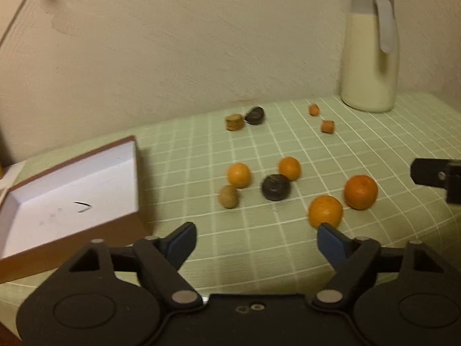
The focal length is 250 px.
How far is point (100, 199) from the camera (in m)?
0.330
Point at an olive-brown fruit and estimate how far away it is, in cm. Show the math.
Position in the image: (228, 195)
Opposite edges: (228, 184), (228, 209)
Span in the image = 209 - 184 = 25 px
Actual span ≈ 3.0 cm
Depth = focal length · actual span / span in the image = 250 · 3.0 / 25 = 30.0 cm
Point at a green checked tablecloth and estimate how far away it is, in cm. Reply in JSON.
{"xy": [379, 155], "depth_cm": 37.1}
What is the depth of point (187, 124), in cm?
50.5
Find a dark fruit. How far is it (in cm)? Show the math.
Position in the image: (276, 187)
Opposite edges: (260, 187), (291, 187)
Span in the image = 291 - 260 = 31 px
Actual span ≈ 3.9 cm
Depth = focal length · actual span / span in the image = 250 · 3.9 / 31 = 31.5 cm
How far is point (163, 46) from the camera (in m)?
0.462
